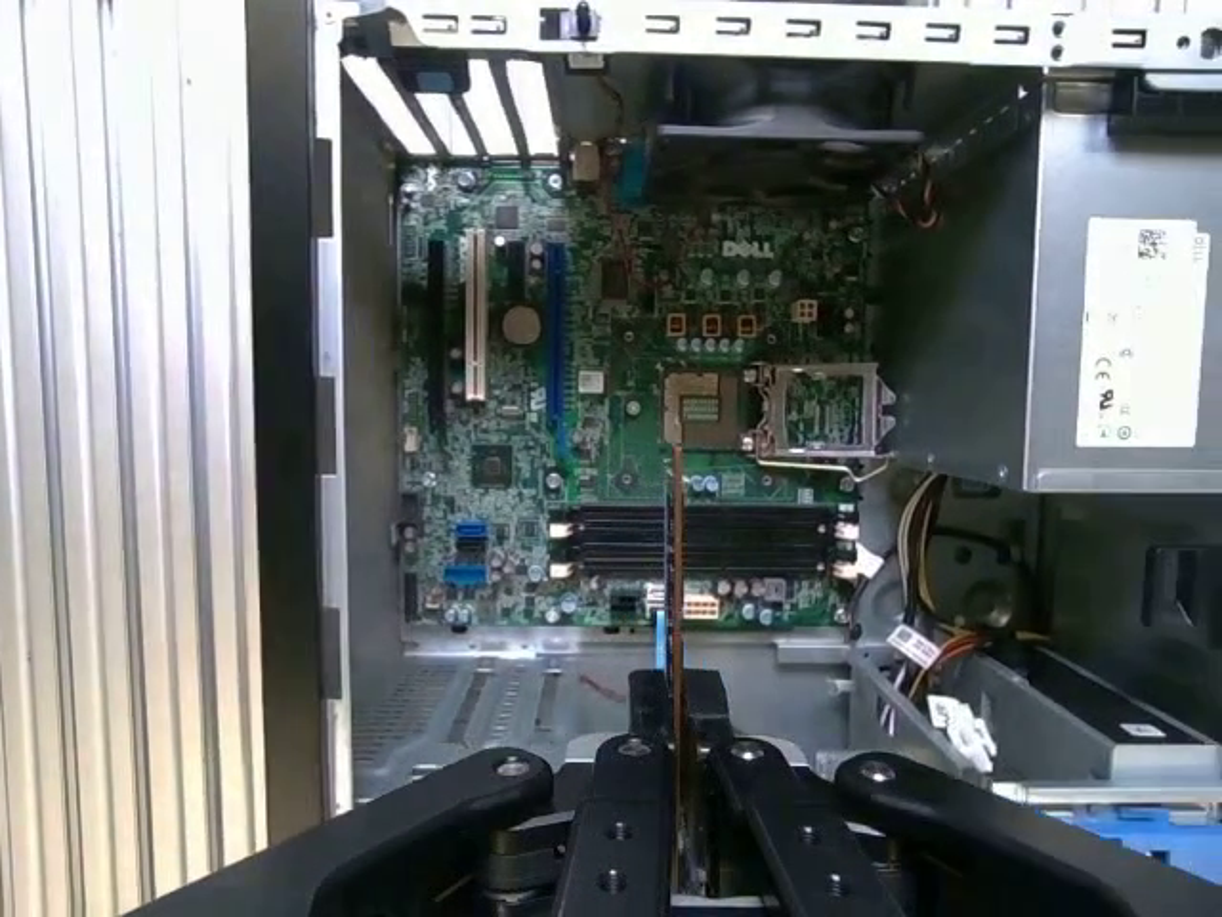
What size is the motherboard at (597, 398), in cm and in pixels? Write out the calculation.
Actual size ≈ 24.3 cm
Edges: (401, 396), (875, 402)
Apparent size = √((875 - 401)² + (402 - 396)²) = 474 px
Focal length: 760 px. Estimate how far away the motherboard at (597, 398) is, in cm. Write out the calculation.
Distance = focal length · actual size / apparent size = 760 · 24.3 / 474 = 39.0 cm
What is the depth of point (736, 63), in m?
0.244
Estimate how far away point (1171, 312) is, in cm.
25.8
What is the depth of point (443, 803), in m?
0.099
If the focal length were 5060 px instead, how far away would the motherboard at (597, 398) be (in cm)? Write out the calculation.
Distance = focal length · actual size / apparent size = 5060 · 24.3 / 474 = 259.4 cm
